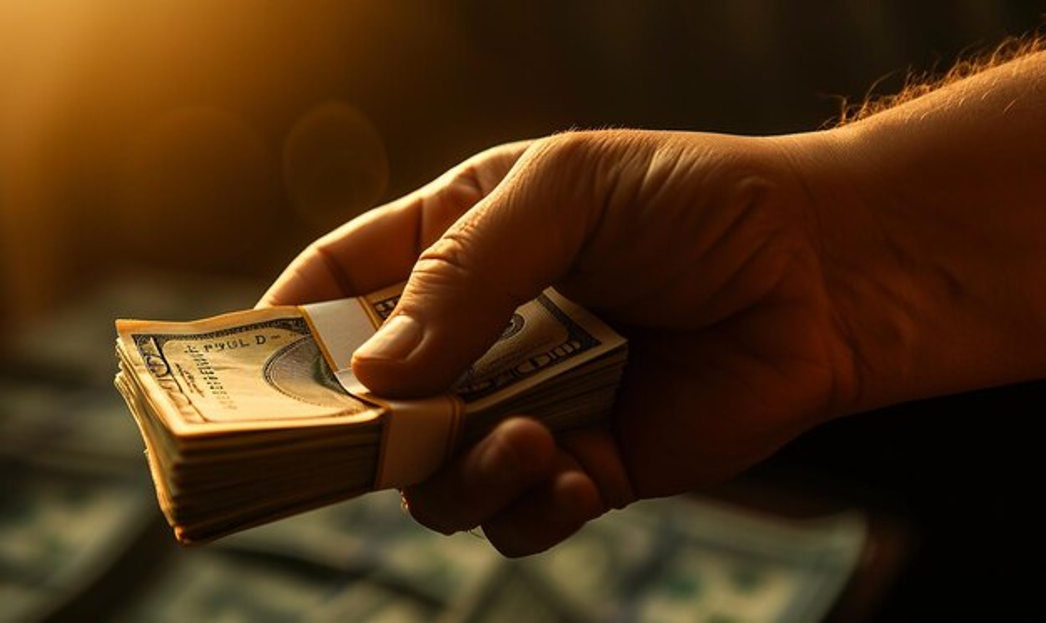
Q1. Tell me the width of the white band around bills at (401, 418) in the real world.
A1. The white band around bills at (401, 418) is approximately 21 mm in width.

Q2. Depth estimate for the white band around bills at (401, 418), please.
A2. In camera coordinates, the white band around bills at (401, 418) has a depth of 422 mm.

